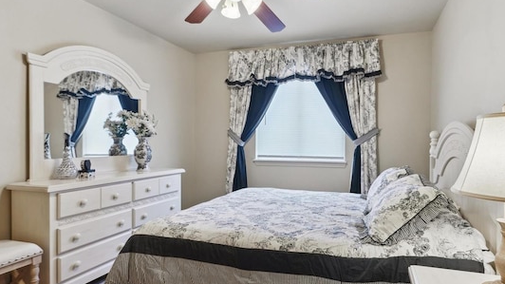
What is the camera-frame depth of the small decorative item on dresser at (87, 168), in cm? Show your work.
Edge pixels: (87, 159), (87, 179)
Physical size parallel to the image plane ≈ 17.5 cm
Apparent size = 179 − 159 = 20 px
Focal length ≈ 280 px
Depth = focal length × physical size / apparent size = 280 × 17.5 / 20 = 245.0 cm
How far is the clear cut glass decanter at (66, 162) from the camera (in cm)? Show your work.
Edge pixels: (69, 146), (54, 179)
Physical size parallel to the image plane ≈ 30.6 cm
Apparent size = √((69 − 54)² + (179 − 146)²) = 36 px
Depth = focal length × physical size / apparent size = 280 × 30.6 / 36 = 238.0 cm
